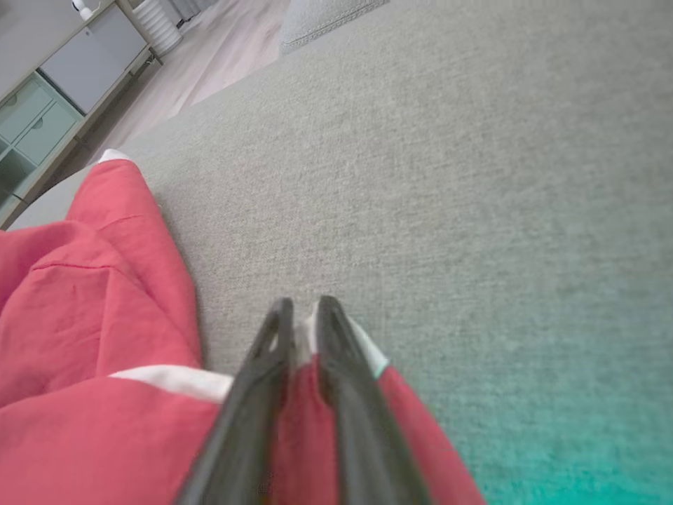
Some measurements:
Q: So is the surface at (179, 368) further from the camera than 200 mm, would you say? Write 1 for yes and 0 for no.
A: 0
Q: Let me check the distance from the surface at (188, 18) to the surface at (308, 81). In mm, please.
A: 3946 mm.
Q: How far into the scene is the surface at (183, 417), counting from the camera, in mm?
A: 86 mm.
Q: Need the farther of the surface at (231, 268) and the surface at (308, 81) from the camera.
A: The surface at (308, 81).
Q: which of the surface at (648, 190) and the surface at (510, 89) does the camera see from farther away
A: The surface at (510, 89).
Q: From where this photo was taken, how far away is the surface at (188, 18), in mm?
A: 3257 mm.
